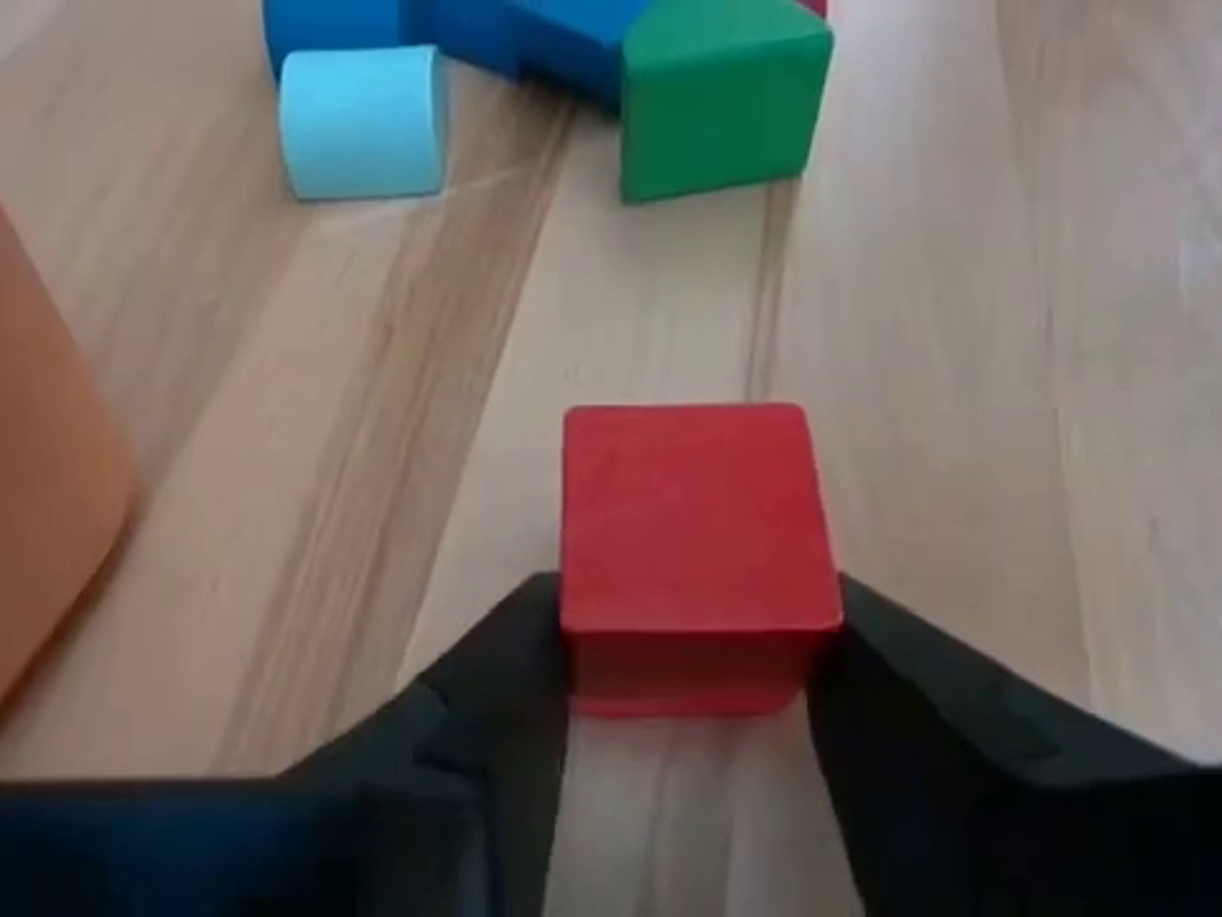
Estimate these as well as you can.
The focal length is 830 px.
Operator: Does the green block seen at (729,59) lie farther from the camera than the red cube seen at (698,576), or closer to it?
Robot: farther
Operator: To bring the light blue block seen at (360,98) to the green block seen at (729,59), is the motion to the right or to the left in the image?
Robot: right
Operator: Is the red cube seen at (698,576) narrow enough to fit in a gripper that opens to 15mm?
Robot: no
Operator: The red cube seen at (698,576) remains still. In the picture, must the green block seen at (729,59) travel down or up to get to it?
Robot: down
